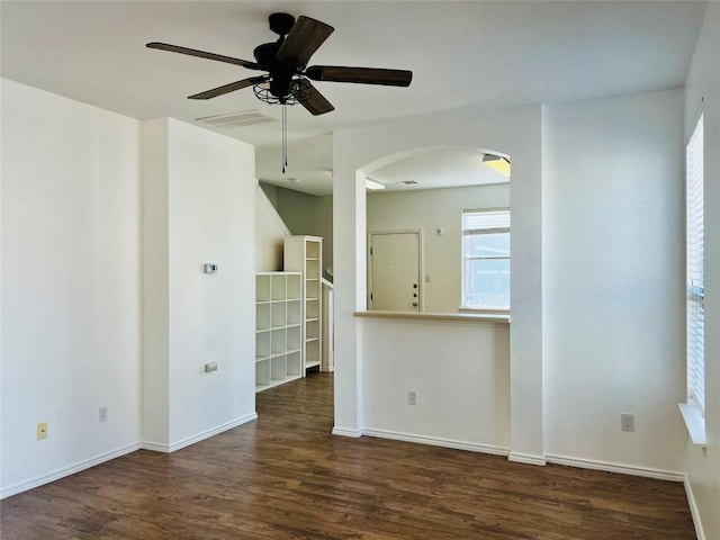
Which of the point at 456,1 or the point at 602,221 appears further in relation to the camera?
the point at 602,221

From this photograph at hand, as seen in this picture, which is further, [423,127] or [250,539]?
[423,127]

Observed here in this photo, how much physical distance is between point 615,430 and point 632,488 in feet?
1.29

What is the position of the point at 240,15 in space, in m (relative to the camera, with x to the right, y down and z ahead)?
(-0.54, -1.14, 2.40)

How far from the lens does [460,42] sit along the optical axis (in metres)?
2.68

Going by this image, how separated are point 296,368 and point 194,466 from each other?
3038mm

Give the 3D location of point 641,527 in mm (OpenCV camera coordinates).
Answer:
(1477, 1347, 2805)

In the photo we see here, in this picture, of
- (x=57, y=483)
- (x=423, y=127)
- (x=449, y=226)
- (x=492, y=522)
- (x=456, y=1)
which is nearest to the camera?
(x=456, y=1)

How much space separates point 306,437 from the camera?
4.35 metres

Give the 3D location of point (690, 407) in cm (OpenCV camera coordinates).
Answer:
(192, 80, 312)

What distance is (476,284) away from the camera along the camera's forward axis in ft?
24.3

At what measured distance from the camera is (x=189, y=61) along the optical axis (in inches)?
116

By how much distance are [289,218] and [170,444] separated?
4.89 m

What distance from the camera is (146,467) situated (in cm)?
370

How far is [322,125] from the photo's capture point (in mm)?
4238

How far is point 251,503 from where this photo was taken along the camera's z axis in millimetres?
3096

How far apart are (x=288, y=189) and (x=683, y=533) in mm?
6694

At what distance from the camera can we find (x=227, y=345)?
15.1 ft

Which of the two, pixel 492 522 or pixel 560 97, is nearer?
pixel 492 522

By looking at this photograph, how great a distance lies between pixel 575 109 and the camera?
3.68 metres

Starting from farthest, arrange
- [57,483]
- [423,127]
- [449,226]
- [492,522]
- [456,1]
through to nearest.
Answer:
[449,226]
[423,127]
[57,483]
[492,522]
[456,1]

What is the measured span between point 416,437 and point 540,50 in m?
2.89

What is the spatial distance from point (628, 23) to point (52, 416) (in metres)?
3.97
